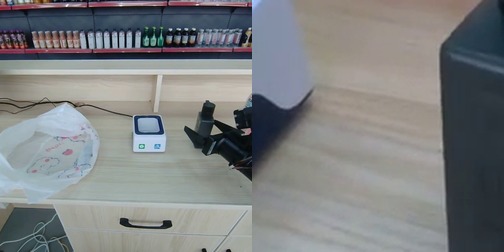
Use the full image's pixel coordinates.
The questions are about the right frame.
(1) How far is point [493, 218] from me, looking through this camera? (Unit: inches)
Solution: Roughly 5.0 inches.
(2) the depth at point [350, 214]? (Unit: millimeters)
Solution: Roughly 208 millimeters.
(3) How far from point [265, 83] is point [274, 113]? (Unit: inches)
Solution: Roughly 0.6 inches.
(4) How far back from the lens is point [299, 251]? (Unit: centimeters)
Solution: Roughly 19.8 centimeters.
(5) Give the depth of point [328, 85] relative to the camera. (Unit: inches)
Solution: Roughly 10.7 inches.
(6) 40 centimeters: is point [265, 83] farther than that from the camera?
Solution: Nope.
